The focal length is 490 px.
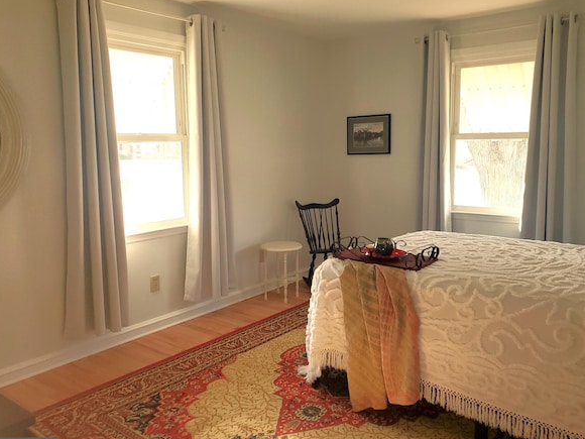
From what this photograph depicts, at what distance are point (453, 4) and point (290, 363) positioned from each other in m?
2.94

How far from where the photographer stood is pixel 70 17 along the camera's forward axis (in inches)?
116

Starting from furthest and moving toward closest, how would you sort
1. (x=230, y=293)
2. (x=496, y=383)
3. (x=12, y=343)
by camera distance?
(x=230, y=293), (x=12, y=343), (x=496, y=383)

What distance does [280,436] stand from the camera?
228cm

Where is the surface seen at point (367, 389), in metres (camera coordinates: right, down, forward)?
(0.36, 0.81, 2.35)

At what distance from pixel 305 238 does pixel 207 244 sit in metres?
1.43

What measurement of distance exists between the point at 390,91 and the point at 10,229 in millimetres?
3382

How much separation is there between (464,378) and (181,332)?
2.22 metres

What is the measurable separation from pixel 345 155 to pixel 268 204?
102 cm

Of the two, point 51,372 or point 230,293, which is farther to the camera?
point 230,293

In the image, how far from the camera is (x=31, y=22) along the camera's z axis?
287 cm

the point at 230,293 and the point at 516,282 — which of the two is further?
the point at 230,293

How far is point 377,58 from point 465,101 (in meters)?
0.96

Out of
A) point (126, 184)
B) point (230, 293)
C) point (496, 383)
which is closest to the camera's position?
point (496, 383)

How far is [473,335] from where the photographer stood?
2.09m

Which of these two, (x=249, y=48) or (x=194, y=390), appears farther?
(x=249, y=48)

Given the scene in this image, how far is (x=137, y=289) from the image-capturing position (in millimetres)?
3589

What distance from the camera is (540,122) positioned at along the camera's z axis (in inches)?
149

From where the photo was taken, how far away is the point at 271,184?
4.64 m

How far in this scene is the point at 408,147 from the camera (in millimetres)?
4594

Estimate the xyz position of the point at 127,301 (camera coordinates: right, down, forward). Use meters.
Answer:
(-1.12, 0.55, 3.35)

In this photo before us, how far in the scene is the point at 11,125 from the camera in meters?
2.77

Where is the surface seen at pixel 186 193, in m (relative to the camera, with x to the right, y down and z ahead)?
(-0.84, -0.21, 3.90)
